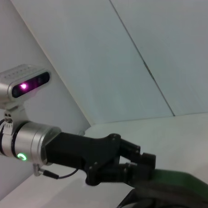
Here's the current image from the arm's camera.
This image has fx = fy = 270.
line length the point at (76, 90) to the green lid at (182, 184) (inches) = 24
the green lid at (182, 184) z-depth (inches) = 13
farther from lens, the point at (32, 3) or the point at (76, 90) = point at (76, 90)
